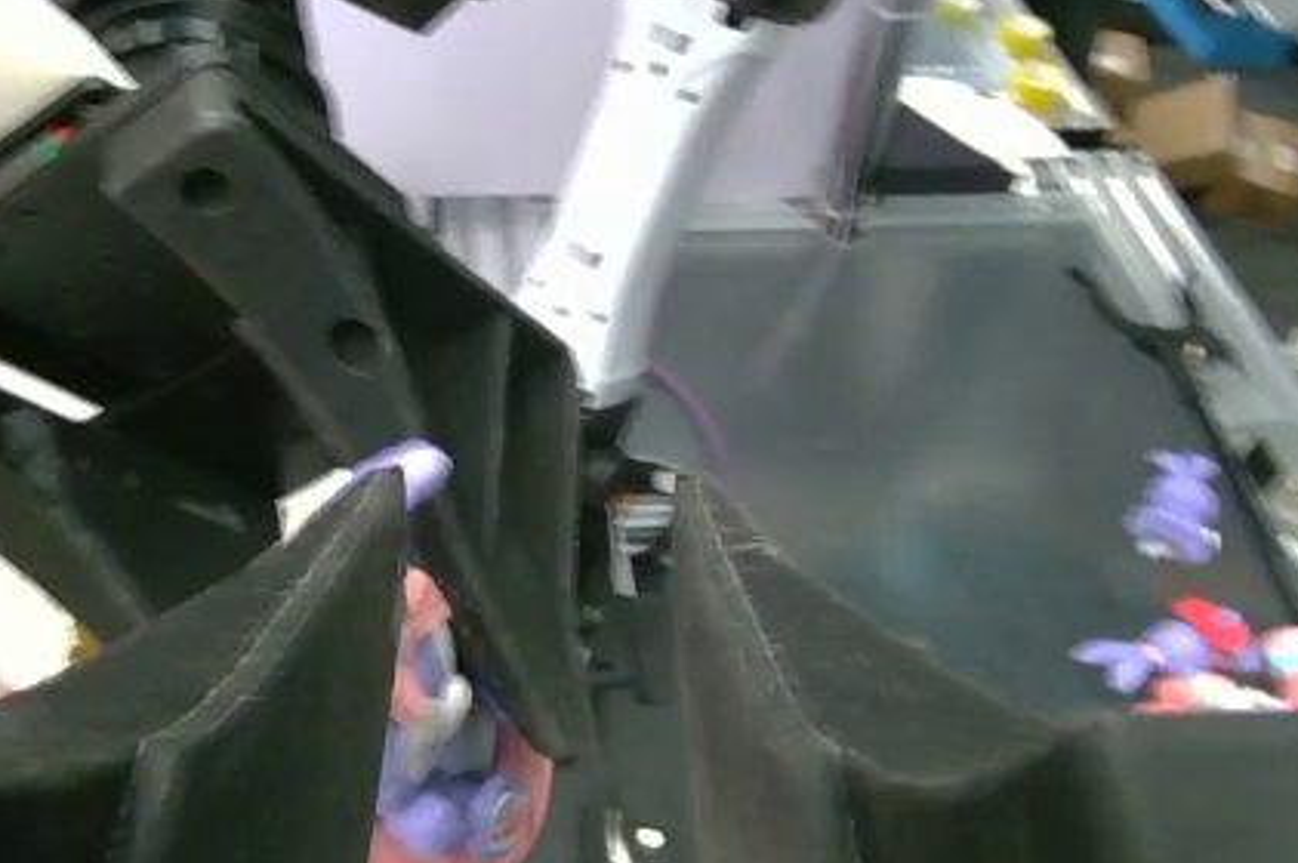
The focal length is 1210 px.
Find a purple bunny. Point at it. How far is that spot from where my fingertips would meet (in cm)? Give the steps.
Where the fingertips would meet: at (535, 494), depth ≈ 14.9 cm
Purple bunny: at (1173, 525), depth ≈ 72.4 cm
Ahead = object depth − fingertip depth = 72.4 − 14.9 = 57.5 cm
Right of the fingertips ≈ 35.9 cm
Down from the fingertips ≈ 9.2 cm
Distance = √(ahead² + right² + down²) = √(57.5² + 35.9² + 9.2²) = 68.4 cm
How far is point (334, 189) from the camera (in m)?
0.191
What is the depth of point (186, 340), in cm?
21.9
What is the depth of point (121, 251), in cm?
19.8
